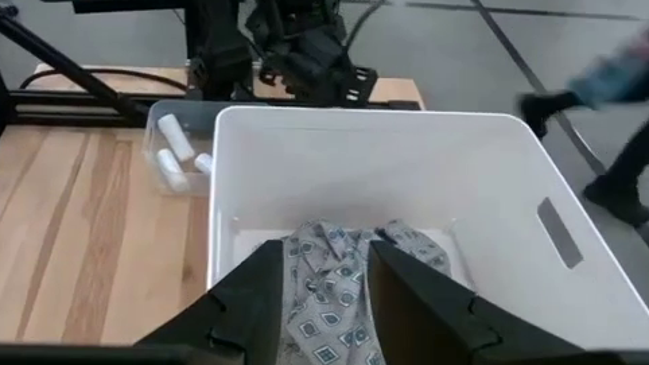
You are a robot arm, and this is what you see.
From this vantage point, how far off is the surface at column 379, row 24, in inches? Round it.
111 in
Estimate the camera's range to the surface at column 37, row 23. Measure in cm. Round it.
227 cm
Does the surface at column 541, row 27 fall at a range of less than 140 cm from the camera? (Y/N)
N
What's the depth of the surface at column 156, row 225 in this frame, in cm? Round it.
62 cm
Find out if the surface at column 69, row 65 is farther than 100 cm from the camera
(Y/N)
N
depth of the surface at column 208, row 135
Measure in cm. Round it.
73 cm
